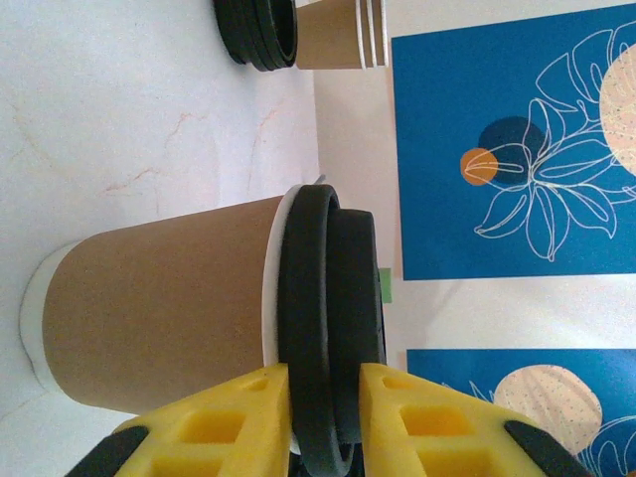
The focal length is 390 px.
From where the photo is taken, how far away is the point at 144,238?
0.409 ft

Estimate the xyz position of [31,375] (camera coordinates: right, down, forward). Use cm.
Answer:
(-9.5, 4.6, 12.8)

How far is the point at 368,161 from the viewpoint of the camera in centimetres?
67.8

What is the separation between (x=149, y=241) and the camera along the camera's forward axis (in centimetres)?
12.2

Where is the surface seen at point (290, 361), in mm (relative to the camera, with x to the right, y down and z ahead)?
(-7, 29, 91)

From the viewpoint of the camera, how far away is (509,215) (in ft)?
2.123

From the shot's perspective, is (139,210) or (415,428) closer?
(415,428)

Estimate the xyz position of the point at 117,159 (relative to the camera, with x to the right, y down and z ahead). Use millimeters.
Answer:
(-90, -35, 173)

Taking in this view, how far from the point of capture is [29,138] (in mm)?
132

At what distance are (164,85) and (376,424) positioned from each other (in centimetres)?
20.7

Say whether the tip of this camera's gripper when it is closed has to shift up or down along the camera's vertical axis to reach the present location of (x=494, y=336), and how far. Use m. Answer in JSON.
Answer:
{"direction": "down", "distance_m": 0.134}

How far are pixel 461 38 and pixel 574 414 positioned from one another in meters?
0.659

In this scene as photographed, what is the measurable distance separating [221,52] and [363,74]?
17.11 inches

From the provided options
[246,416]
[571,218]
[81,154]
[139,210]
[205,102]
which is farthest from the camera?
[571,218]

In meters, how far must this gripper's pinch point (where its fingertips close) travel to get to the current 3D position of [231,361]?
0.025

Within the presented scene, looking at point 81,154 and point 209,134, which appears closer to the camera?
point 81,154

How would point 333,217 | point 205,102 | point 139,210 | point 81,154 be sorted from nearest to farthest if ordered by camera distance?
point 333,217 < point 81,154 < point 139,210 < point 205,102

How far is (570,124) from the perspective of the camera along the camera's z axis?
0.619 m

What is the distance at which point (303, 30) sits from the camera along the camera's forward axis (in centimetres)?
43.4

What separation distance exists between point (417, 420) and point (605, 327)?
28.82 inches

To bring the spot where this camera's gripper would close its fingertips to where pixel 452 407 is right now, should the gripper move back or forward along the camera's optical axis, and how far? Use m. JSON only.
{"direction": "back", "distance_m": 0.024}

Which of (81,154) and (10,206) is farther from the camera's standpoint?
(81,154)

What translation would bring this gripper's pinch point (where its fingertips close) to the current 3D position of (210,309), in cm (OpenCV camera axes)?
(-3.0, -1.6, 0.9)

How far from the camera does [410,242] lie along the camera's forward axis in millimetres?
678

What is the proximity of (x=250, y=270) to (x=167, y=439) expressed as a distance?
0.046m

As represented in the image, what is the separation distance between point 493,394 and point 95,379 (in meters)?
0.708

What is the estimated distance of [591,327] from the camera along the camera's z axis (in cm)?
63.9
